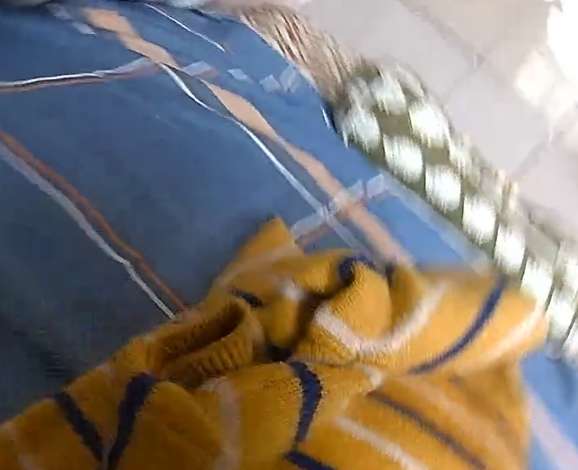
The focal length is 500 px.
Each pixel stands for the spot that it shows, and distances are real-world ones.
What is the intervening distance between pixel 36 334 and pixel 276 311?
0.079 meters

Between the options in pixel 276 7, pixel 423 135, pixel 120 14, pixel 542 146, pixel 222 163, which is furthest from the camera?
pixel 542 146

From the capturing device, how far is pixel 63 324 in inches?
6.09

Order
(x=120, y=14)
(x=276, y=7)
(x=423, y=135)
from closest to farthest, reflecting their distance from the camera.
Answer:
(x=120, y=14), (x=423, y=135), (x=276, y=7)

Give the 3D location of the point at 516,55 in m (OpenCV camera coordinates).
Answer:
(0.932, -0.744, 1.751)

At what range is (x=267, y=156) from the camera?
14.03 inches

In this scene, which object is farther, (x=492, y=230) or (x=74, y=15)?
(x=492, y=230)

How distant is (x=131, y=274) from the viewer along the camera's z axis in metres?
0.193

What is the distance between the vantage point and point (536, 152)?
185.8cm

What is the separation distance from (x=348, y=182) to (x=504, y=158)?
1.750 m

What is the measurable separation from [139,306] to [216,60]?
0.320 meters

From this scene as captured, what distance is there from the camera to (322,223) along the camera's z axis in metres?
0.333

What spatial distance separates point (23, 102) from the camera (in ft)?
0.766

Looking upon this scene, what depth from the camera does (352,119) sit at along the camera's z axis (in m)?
0.513

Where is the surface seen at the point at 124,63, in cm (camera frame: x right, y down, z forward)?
(-11.0, -12.9, 33.5)

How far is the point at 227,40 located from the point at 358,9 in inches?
62.29

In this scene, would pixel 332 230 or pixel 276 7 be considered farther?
pixel 276 7

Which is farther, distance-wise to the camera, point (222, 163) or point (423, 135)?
point (423, 135)

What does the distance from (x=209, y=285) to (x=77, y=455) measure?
0.124 meters

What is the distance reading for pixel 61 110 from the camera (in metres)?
0.248

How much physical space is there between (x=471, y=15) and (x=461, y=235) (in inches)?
63.29

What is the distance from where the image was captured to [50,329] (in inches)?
5.90

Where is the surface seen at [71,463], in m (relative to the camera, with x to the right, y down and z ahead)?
(-0.048, 0.050, 0.095)
